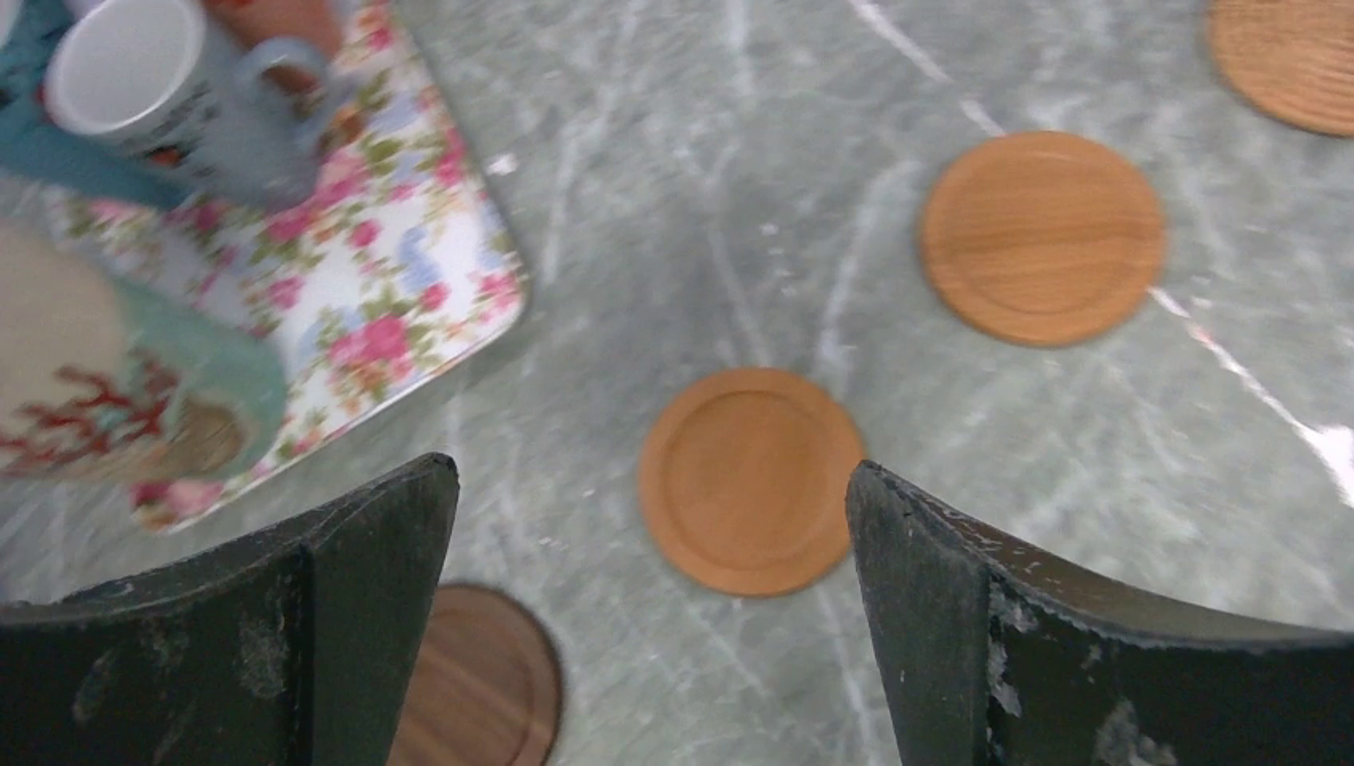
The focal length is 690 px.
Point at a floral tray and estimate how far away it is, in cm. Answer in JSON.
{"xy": [374, 278], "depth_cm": 33.2}
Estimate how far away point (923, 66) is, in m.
0.30
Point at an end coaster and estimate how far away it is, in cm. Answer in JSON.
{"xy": [754, 450], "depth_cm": 27.4}
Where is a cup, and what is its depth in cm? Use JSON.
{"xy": [157, 88], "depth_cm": 27.1}
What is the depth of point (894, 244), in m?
0.29
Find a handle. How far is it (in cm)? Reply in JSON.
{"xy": [285, 51], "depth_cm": 28.3}
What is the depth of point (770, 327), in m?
0.29
